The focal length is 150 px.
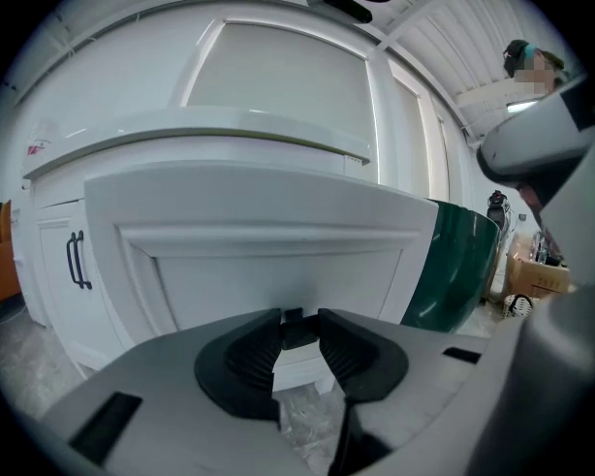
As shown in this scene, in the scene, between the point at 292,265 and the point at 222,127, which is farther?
the point at 222,127

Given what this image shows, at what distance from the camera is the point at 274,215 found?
0.081m

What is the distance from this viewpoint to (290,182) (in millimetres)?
80

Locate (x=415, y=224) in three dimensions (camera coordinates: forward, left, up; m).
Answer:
(0.110, -0.105, 0.012)

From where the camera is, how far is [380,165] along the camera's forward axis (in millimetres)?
1100

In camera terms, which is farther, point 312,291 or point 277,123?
point 277,123

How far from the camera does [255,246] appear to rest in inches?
3.25

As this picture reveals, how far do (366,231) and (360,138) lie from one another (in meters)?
1.332

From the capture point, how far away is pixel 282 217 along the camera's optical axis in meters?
0.083

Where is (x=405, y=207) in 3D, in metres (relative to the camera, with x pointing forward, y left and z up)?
(0.104, -0.090, 0.025)

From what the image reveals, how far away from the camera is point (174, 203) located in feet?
0.210

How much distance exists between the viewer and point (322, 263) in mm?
97

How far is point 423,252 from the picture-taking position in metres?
0.118

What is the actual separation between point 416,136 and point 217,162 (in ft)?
7.285

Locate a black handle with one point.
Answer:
(78, 262)

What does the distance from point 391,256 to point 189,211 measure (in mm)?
145

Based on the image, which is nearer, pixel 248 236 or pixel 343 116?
pixel 248 236

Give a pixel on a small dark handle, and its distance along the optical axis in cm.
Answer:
(297, 327), 9.1 cm

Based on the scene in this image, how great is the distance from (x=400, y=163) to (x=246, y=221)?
1392 millimetres
